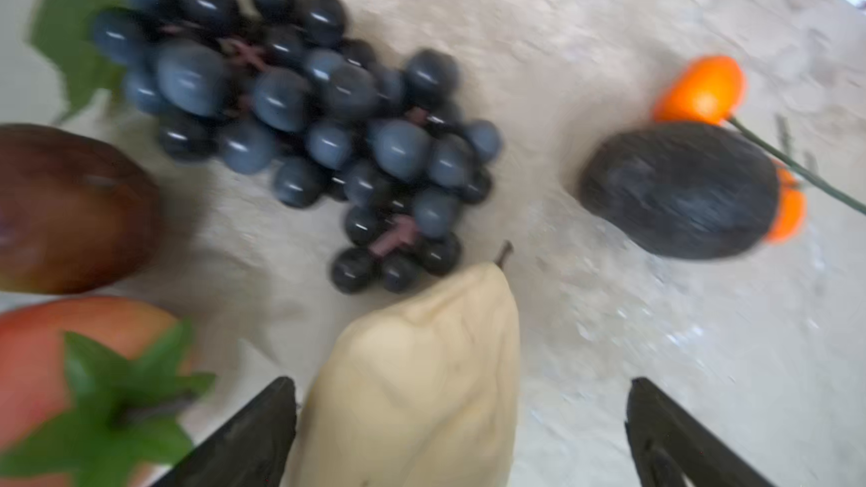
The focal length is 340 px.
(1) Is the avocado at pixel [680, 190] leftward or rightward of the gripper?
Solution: Right.
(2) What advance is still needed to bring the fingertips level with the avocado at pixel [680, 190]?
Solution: 59 mm.
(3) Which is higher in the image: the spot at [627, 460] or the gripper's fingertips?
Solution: The gripper's fingertips.
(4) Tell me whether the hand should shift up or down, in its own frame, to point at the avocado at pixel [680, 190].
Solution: Up.
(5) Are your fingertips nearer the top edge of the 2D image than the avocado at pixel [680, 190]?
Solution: No.
